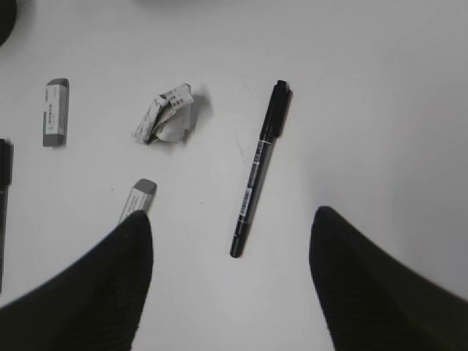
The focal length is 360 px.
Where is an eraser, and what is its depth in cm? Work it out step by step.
Position in the image: (57, 88)
Opposite edges: (54, 146), (57, 79)
Size in the image = sqrt((57 - 54)^2 + (146 - 79)^2) = 67 px
Actual size ≈ 6.3 cm
Depth = focal length * actual size / size in the image = 360 * 6.3 / 67 = 33.9 cm
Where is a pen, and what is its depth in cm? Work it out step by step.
Position in the image: (275, 117)
Opposite edges: (234, 257), (285, 82)
Size in the image = sqrt((285 - 234)^2 + (257 - 82)^2) = 182 px
Actual size ≈ 13.9 cm
Depth = focal length * actual size / size in the image = 360 * 13.9 / 182 = 27.5 cm
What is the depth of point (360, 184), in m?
0.26
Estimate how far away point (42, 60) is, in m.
0.34
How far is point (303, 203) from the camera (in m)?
0.27
